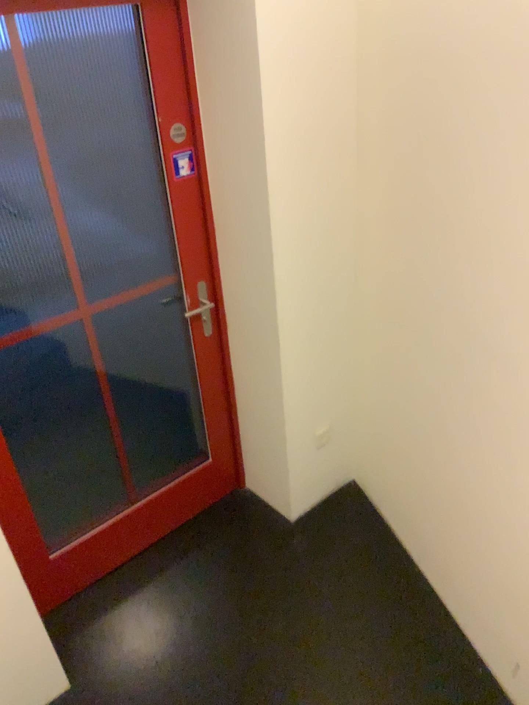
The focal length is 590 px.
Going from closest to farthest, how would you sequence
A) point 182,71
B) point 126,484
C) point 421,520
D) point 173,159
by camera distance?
point 182,71, point 173,159, point 421,520, point 126,484

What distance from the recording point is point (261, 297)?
2035mm

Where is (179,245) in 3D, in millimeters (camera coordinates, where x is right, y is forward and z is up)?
(-298, 2092, 353)

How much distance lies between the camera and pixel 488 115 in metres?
1.33

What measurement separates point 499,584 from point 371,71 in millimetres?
1568

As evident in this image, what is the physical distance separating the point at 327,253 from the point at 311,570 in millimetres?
1239

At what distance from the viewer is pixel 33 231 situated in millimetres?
3379

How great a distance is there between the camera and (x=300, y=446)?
2.39m

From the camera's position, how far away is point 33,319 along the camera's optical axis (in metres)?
3.56

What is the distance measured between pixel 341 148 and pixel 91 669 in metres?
1.95

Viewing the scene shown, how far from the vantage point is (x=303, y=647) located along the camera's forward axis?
2.06 m

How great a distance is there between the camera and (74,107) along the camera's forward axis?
271 centimetres

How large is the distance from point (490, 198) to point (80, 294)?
4.41 feet

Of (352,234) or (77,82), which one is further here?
(77,82)

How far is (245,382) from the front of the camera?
2395 millimetres

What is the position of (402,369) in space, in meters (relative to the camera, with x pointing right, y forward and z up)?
(0.48, 2.04, -0.08)

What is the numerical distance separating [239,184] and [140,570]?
157cm

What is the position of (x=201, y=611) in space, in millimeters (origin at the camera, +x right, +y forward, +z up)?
(-232, 2207, -994)

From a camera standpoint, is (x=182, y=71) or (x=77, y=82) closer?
(x=182, y=71)

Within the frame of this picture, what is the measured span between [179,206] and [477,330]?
3.53ft

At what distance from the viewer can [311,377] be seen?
2.28m

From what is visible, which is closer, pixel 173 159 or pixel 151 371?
pixel 173 159

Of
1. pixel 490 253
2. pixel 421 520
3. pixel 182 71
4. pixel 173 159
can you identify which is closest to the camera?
pixel 490 253
